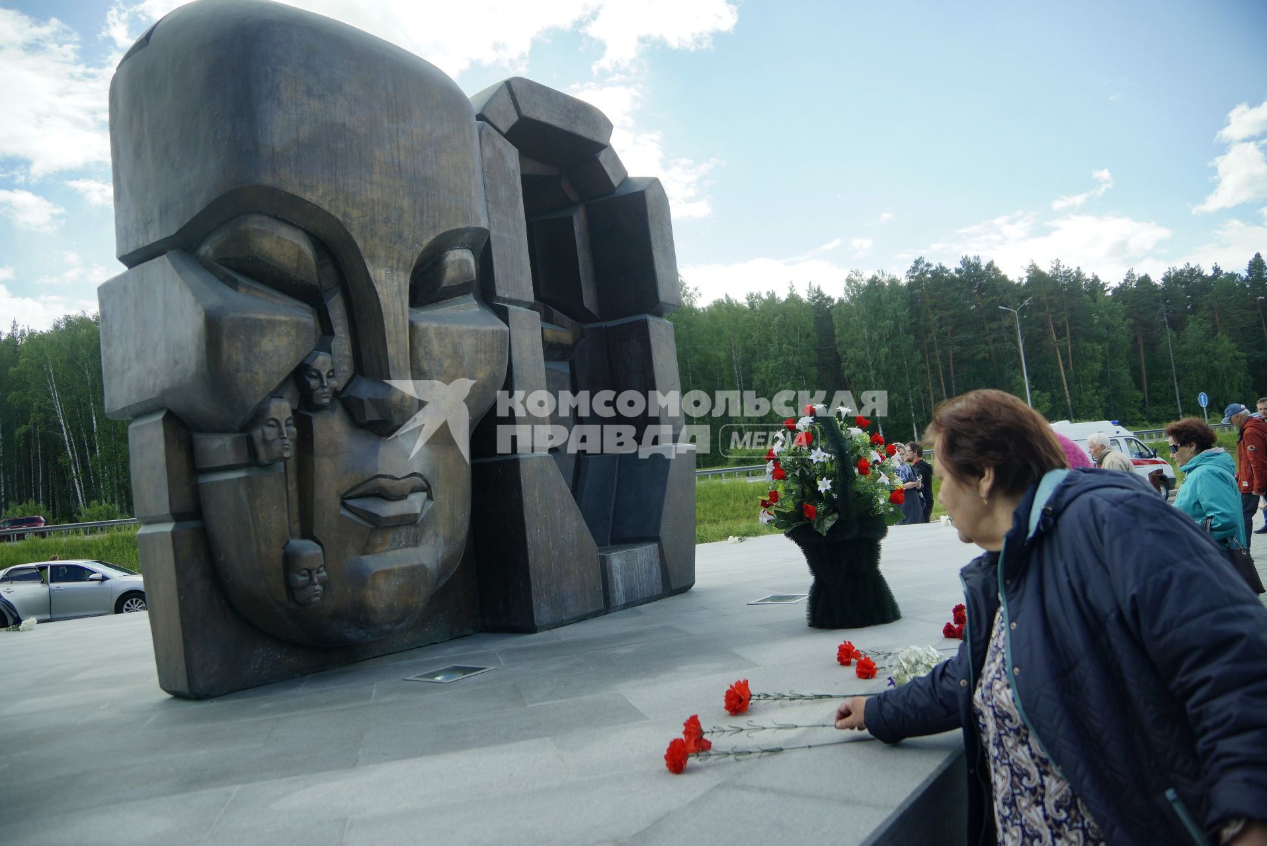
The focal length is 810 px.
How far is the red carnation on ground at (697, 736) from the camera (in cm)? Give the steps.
Opposite edges: (690, 715), (703, 751)
Physical size ≈ 12.5 cm
Apparent size = √((703 - 690)² + (751 - 715)²) = 38 px
Depth = focal length × physical size / apparent size = 810 × 12.5 / 38 = 266.4 cm
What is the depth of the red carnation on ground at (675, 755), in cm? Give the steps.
Opposite edges: (680, 737), (672, 773)
Physical size ≈ 11.5 cm
Apparent size = √((680 - 672)² + (773 - 737)²) = 37 px
Depth = focal length × physical size / apparent size = 810 × 11.5 / 37 = 251.8 cm
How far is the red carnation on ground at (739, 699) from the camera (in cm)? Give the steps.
Opposite edges: (737, 680), (737, 715)
Physical size ≈ 13.3 cm
Apparent size = 715 - 680 = 35 px
Depth = focal length × physical size / apparent size = 810 × 13.3 / 35 = 307.8 cm
